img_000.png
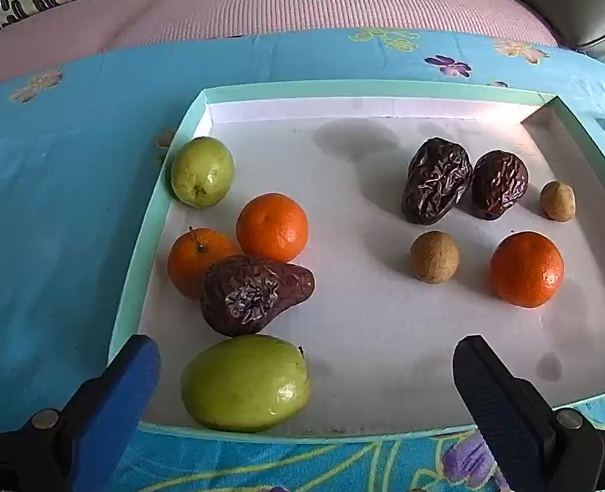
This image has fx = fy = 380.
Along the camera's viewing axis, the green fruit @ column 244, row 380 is 129 mm out.
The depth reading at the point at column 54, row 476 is 48 mm.
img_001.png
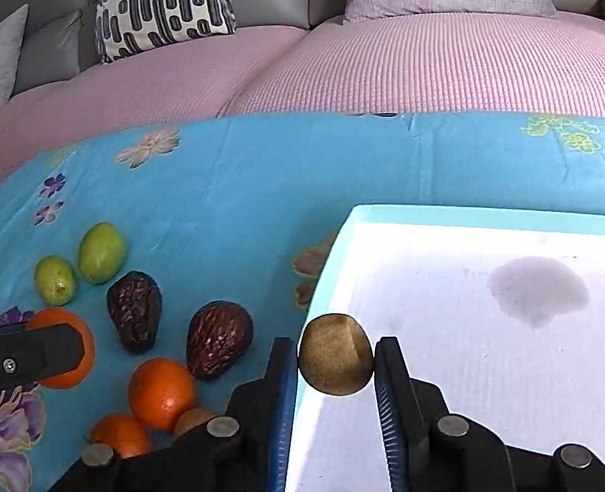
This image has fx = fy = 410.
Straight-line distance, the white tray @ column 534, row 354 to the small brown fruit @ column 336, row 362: 125 mm.
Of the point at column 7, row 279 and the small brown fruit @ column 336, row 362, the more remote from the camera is the point at column 7, row 279.
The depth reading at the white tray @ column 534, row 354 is 177 mm.
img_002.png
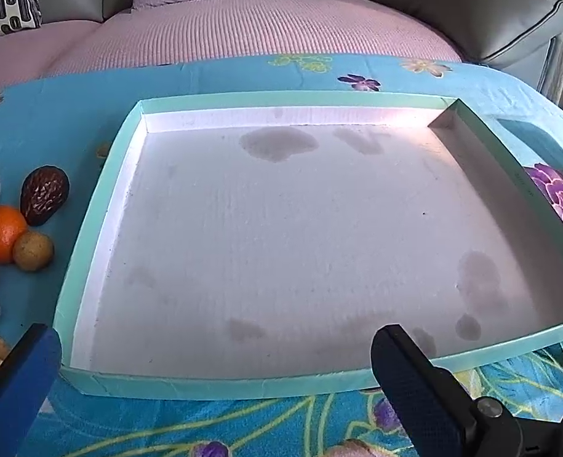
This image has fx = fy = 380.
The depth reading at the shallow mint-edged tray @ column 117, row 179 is 221 mm.
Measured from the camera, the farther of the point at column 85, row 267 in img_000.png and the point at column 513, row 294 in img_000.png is the point at column 85, row 267 in img_000.png.
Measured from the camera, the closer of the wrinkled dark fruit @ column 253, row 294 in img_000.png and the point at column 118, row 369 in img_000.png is the point at column 118, row 369 in img_000.png.
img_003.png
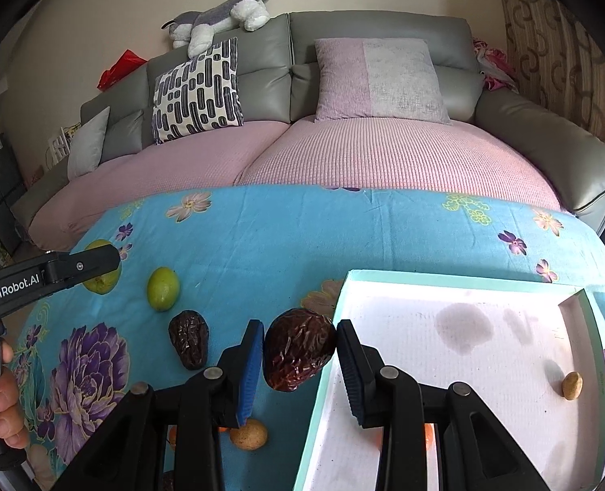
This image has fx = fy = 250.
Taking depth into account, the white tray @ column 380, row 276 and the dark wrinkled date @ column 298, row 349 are 117 mm apart.
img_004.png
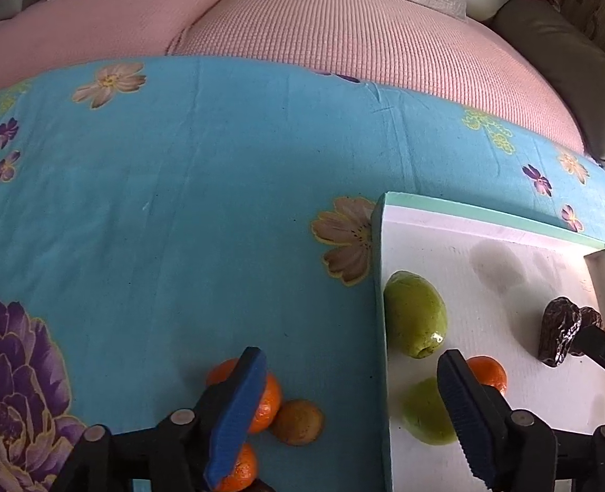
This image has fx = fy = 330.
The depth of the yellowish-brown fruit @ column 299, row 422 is 143 mm.
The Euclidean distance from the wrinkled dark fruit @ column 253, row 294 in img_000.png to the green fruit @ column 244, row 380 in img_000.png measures 35 mm.
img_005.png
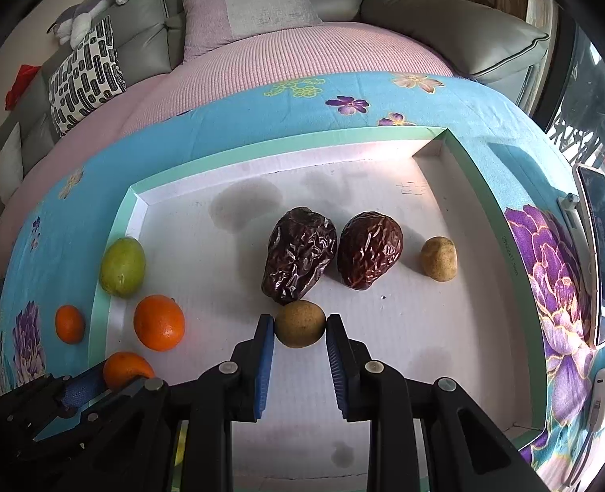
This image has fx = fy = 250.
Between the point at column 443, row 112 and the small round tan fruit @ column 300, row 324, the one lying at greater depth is the point at column 443, row 112.
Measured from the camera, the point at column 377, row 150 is 181 mm away.
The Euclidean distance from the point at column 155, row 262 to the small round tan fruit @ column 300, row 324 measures 136 mm.
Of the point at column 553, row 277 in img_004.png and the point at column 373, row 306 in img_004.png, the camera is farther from the point at column 553, row 277 in img_004.png.
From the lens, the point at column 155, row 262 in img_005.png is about 172 mm away.
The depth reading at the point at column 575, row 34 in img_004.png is 482 mm.
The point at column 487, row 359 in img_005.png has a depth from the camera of 105 mm.
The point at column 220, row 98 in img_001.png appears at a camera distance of 595 mm.
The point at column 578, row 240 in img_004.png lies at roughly 232 mm from the camera.
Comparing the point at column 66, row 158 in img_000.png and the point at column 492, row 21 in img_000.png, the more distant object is the point at column 492, row 21 in img_000.png.
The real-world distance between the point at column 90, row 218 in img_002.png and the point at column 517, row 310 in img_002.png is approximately 250 mm.
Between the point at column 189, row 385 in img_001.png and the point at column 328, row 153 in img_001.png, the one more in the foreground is the point at column 189, row 385 in img_001.png.
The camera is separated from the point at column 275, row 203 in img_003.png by 348 mm.
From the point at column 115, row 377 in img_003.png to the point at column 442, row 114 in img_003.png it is 881 mm.
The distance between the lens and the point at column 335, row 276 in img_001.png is 210 mm.
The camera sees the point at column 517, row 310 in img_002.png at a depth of 188 mm.
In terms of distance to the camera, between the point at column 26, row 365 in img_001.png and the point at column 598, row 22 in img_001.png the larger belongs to the point at column 598, row 22 in img_001.png.
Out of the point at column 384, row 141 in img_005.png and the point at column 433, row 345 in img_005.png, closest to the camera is the point at column 433, row 345 in img_005.png.
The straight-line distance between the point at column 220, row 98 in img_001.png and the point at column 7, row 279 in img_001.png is 407 mm.
